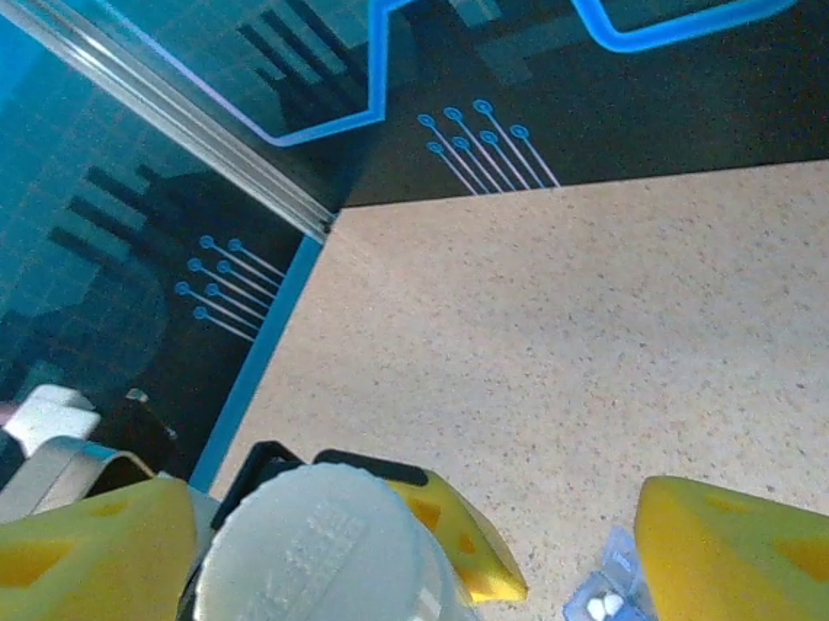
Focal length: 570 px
[request] find the forward offset of the white pill at (595, 608) from the fingertips along the tool axis
[reply] 17.9 cm
[request] What's the sideways correction so the jaws line up with the white pill at (595, 608)?
[reply] right: 12.6 cm
[request] I'd like to know the vertical offset, gripper frame, from my fingers' line to the white pill at (595, 608).
[reply] down: 28.4 cm
